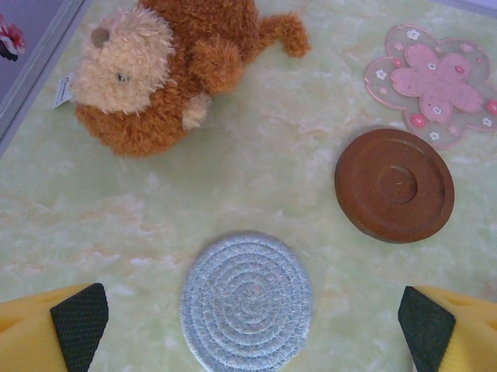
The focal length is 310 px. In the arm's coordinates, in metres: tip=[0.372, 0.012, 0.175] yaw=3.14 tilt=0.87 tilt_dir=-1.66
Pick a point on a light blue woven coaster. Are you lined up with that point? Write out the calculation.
Light blue woven coaster: at (247, 302)
Going straight down, the gripper lands at: (233, 291)
Error right in the picture ≈ 0.011 m
Error up in the picture ≈ -0.008 m
Picture right, in the arm's axes = (cos(yaw), sin(yaw)) = (cos(3.14), sin(3.14)) = (-1.000, 0.002)
Picture up, in the arm's axes = (-sin(yaw), cos(yaw)) = (-0.002, -1.000)
Move = error right × picture right + error up × picture up = 0.011 × (-1.000, 0.002) + (-0.008) × (-0.002, -1.000) = (-0.011, 0.008) m
Target = tip + move = (0.372, 0.012) + (-0.011, 0.008) = (0.361, 0.020) m
Distance to move = √((-0.011)² + 0.008²) = 0.014 m
Lined up (within 0.02 m)? 0.014 < 0.02, so yes
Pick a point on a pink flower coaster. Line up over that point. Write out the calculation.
Pink flower coaster: at (435, 82)
Going straight down, the gripper lands at: (233, 291)
Error right in the picture ≈ 0.213 m
Error up in the picture ≈ 0.217 m
Picture right, in the arm's axes = (cos(yaw), sin(yaw)) = (cos(3.14), sin(3.14)) = (-1.000, 0.002)
Picture up, in the arm's axes = (-sin(yaw), cos(yaw)) = (-0.002, -1.000)
Move = error right × picture right + error up × picture up = 0.213 × (-1.000, 0.002) + 0.217 × (-0.002, -1.000) = (-0.213, -0.217) m
Target = tip + move = (0.372, 0.012) + (-0.213, -0.217) = (0.159, -0.205) m
Distance to move = √((-0.213)² + (-0.217)²) = 0.304 m
Lined up before moving (within 0.02 m)? 0.304 ≥ 0.02, so no
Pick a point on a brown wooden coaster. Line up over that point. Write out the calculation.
Brown wooden coaster: at (394, 184)
Going straight down, the gripper lands at: (233, 291)
Error right in the picture ≈ 0.147 m
Error up in the picture ≈ 0.095 m
Picture right, in the arm's axes = (cos(yaw), sin(yaw)) = (cos(3.14), sin(3.14)) = (-1.000, 0.002)
Picture up, in the arm's axes = (-sin(yaw), cos(yaw)) = (-0.002, -1.000)
Move = error right × picture right + error up × picture up = 0.147 × (-1.000, 0.002) + 0.095 × (-0.002, -1.000) = (-0.147, -0.095) m
Target = tip + move = (0.372, 0.012) + (-0.147, -0.095) = (0.225, -0.083) m
Distance to move = √((-0.147)² + (-0.095)²) = 0.175 m
Lined up before moving (within 0.02 m)? 0.175 ≥ 0.02, so no
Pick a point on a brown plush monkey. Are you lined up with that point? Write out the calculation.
Brown plush monkey: at (155, 70)
Going straight down, the gripper lands at: (233, 291)
Error right in the picture ≈ -0.060 m
Error up in the picture ≈ 0.140 m
Picture right, in the arm's axes = (cos(yaw), sin(yaw)) = (cos(3.14), sin(3.14)) = (-1.000, 0.002)
Picture up, in the arm's axes = (-sin(yaw), cos(yaw)) = (-0.002, -1.000)
Move = error right × picture right + error up × picture up = -0.060 × (-1.000, 0.002) + 0.140 × (-0.002, -1.000) = (0.060, -0.140) m
Target = tip + move = (0.372, 0.012) + (0.060, -0.140) = (0.432, -0.128) m
Distance to move = √(0.060² + (-0.140)²) = 0.152 m
Lined up (within 0.02 m)? 0.152 ≥ 0.02, so no
